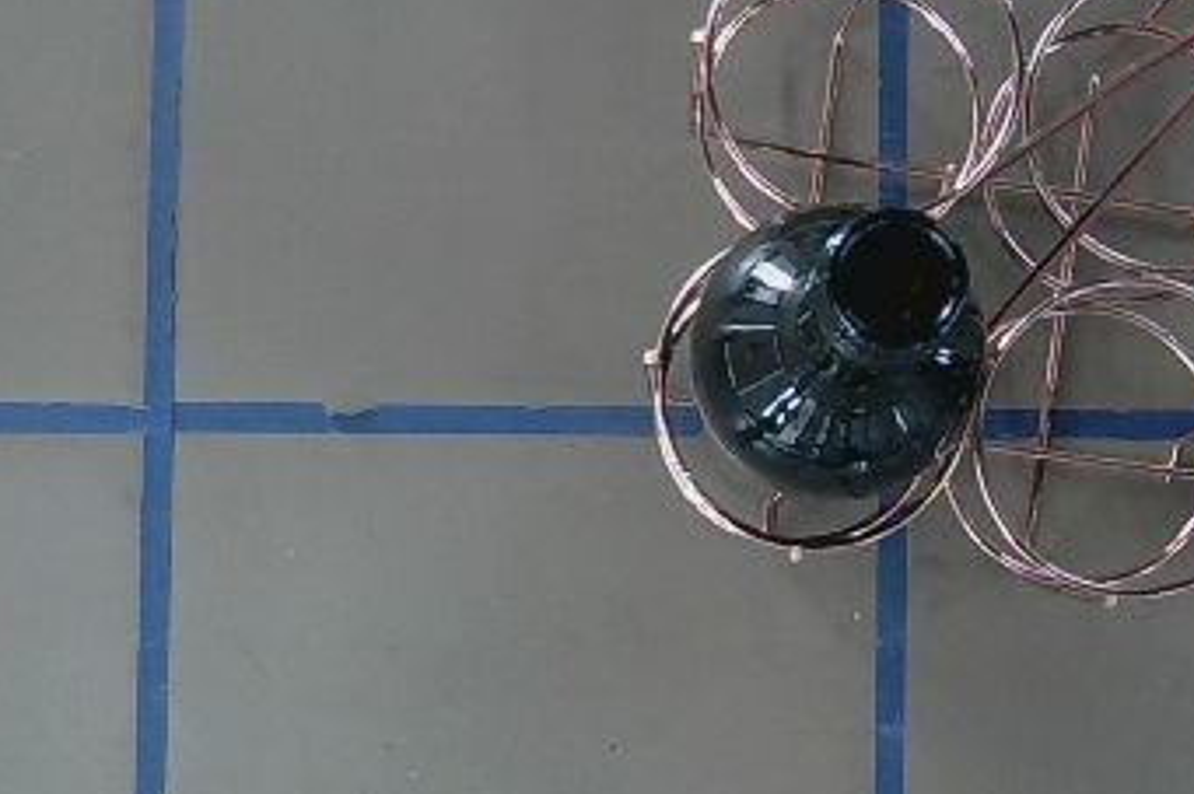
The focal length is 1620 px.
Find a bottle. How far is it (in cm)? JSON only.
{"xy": [838, 327], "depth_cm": 29.2}
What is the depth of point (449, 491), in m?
0.538
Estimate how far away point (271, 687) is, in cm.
53.4
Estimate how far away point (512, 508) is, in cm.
53.9
